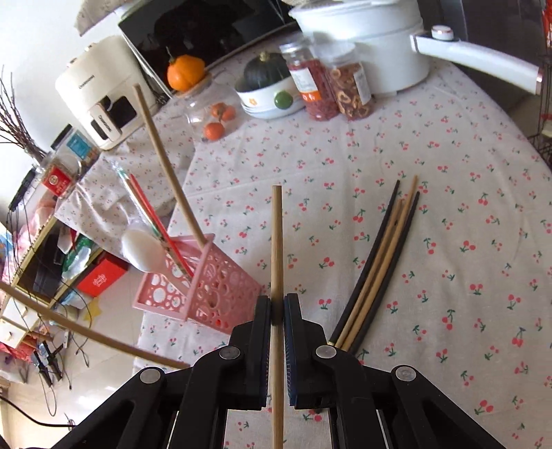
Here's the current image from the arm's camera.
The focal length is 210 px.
**What's the camera depth reading for the point at x=76, y=146? I need it in millimeters. Reply in plain English.**
The point at x=76, y=146 lies at roughly 552 mm from the camera.

**Has the point at x=384, y=307 got more than 300 mm of space between it and the camera? True or false?**
false

**The point at x=314, y=415 nearer to the lens than the point at x=161, y=82? True or false?**
true

**I'd like the distance from the camera to the point at x=242, y=16. I need it in millimeters. Reply in plain English.**
As far as I can tell, the point at x=242, y=16 is 457 mm from the camera.

**Which of these two is further from the camera: the point at x=403, y=105, the point at x=104, y=299? Reply in plain English.**
Of the point at x=403, y=105 and the point at x=104, y=299, the camera is farther from the point at x=104, y=299.

